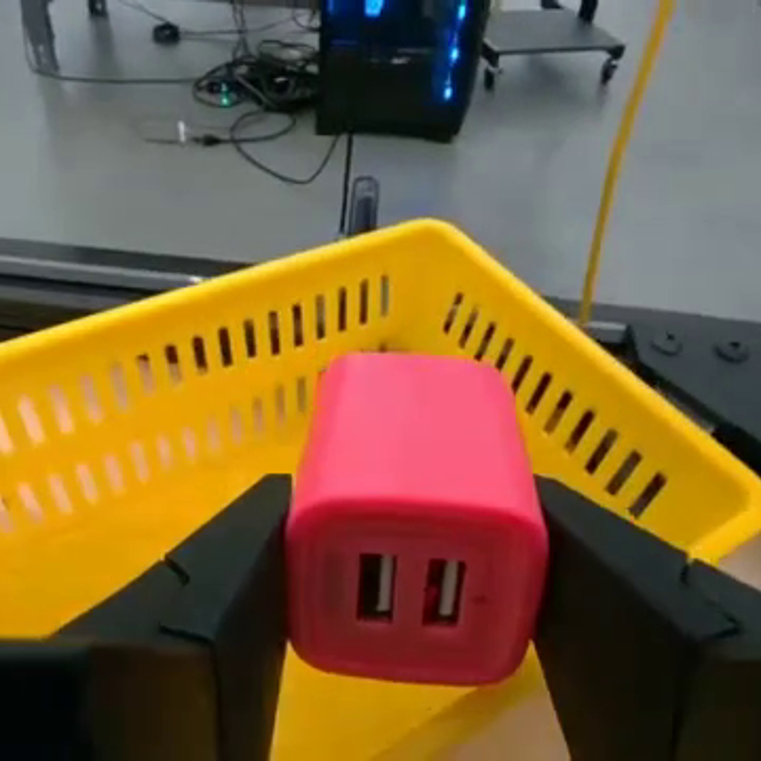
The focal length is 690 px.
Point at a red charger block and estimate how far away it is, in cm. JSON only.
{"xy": [409, 518], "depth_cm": 8.0}
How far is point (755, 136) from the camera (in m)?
2.467
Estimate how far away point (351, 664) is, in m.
0.089
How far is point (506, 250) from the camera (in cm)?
185.0
